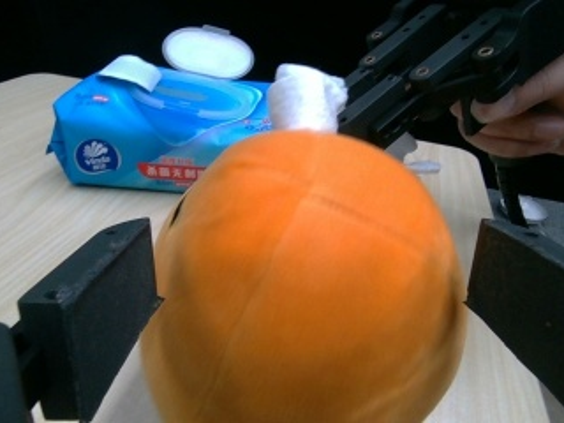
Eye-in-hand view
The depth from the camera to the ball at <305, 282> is 2.8 inches.
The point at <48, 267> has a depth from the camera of 9.4 inches.
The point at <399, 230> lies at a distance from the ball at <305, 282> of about 0.9 inches.
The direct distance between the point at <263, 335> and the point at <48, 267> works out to 8.7 inches.
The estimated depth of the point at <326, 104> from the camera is 5.3 inches.
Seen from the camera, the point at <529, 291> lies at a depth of 2.9 inches.
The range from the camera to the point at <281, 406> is 2.8 inches.
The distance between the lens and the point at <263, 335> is 2.8 inches.
